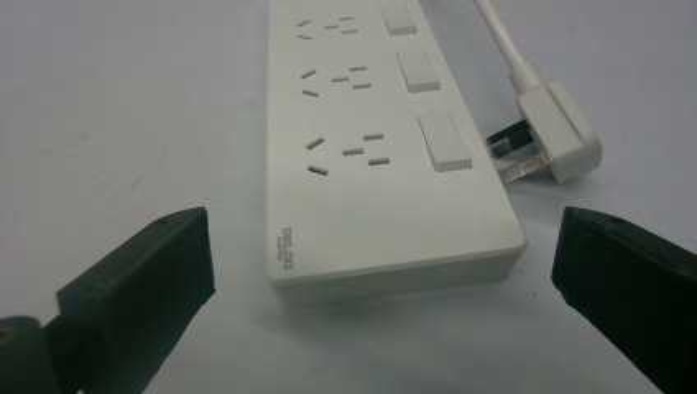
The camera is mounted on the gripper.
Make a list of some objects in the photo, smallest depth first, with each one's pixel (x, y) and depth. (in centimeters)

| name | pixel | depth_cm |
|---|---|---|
| white power plug | [566, 143] | 13.0 |
| white power strip | [382, 178] | 13.3 |

